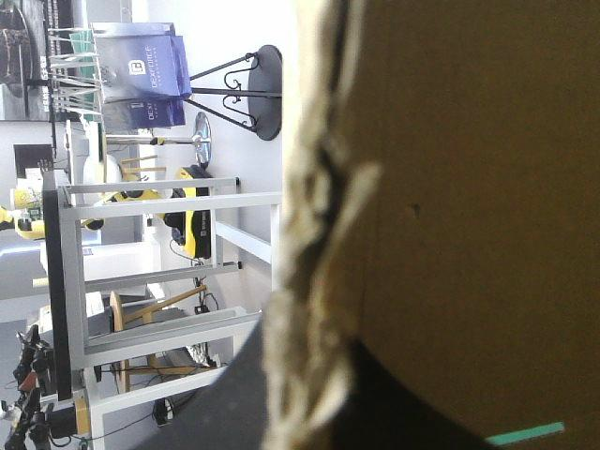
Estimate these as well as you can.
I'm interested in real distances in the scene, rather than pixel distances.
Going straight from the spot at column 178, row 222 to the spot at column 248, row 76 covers 2.16 m.
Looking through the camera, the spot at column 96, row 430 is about 2.37 m away.
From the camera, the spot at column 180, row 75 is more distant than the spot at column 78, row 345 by 0.69 m.
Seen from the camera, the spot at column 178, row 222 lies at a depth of 5.07 m.
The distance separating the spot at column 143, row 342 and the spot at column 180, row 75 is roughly 1.68 m.
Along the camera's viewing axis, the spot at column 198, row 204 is 2.45 m out.
